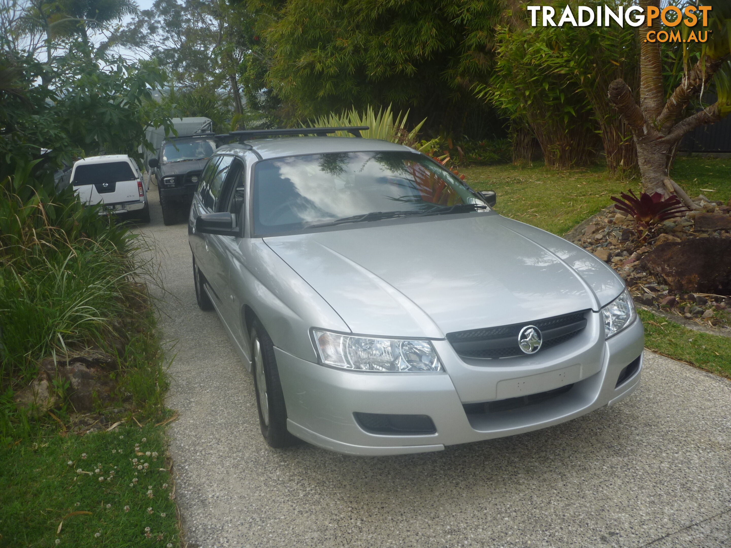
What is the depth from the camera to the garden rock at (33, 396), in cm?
373.0
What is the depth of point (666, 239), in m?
6.090
